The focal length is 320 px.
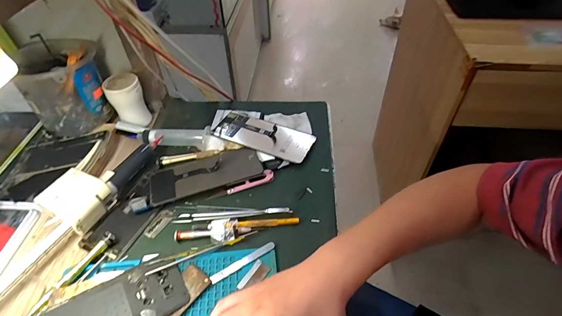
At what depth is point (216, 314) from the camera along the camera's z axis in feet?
0.993

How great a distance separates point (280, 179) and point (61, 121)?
356 mm

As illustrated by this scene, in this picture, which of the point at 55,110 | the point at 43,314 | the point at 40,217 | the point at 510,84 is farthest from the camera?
the point at 510,84

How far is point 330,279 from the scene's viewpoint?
28.9 cm

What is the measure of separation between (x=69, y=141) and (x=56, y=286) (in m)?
0.268

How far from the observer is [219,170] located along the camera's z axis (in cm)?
46.8

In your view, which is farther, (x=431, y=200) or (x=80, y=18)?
(x=80, y=18)

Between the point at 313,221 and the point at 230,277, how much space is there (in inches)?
4.85

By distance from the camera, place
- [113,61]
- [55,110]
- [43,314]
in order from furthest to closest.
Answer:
[113,61]
[55,110]
[43,314]

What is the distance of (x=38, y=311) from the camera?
1.080ft

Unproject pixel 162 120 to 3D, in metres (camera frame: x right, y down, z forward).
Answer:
(-0.207, -0.065, 0.554)

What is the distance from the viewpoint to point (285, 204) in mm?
433

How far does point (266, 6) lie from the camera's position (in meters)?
2.228

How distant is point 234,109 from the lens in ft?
1.871

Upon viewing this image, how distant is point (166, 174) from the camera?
0.473m

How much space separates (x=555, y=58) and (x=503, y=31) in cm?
12.3

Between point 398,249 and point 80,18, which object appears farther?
point 80,18

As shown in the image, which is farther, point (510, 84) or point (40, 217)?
point (510, 84)

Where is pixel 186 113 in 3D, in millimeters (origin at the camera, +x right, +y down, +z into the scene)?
(-170, -80, 572)

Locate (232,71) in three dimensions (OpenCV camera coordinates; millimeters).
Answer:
(-198, -353, 1298)

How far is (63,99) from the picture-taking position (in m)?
0.484

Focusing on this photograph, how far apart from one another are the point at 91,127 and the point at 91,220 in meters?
0.192

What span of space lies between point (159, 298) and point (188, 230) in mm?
88
